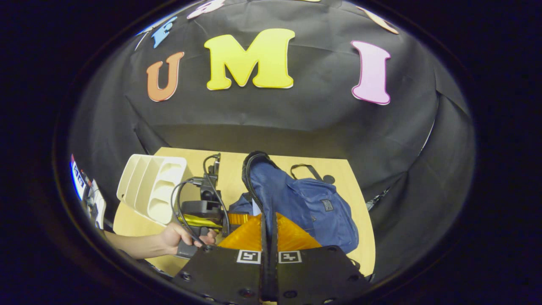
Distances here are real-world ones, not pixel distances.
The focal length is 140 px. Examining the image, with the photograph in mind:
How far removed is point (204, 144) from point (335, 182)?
712 mm

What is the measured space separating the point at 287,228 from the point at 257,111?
0.531 m

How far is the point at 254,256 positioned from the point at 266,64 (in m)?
0.578

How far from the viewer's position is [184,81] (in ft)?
1.490

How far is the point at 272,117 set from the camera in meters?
0.540

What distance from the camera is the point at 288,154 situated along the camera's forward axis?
68.8 cm

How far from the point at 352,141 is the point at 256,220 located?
2.030 feet

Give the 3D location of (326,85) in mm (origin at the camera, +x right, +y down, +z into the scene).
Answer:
(210, -332, 397)

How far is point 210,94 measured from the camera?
19.85 inches

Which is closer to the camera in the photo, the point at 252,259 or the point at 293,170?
the point at 252,259

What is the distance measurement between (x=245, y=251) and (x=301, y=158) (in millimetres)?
652

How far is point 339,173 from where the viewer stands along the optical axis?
0.604m

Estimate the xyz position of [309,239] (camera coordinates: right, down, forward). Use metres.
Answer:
(0.031, 0.064, 0.088)

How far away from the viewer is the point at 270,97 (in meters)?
0.479

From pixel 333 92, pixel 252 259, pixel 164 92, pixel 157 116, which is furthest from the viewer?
pixel 157 116

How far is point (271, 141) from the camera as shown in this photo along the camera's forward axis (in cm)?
63.8

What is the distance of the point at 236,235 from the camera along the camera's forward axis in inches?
3.77

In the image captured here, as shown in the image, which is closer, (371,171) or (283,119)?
(283,119)

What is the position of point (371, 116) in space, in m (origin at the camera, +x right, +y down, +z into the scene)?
(0.432, -0.235, 0.429)

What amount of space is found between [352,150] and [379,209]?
81.5 cm

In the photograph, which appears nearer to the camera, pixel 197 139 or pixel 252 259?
pixel 252 259

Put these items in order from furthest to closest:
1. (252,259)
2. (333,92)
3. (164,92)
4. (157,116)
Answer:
(157,116), (164,92), (333,92), (252,259)

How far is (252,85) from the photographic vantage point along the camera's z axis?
45.5cm
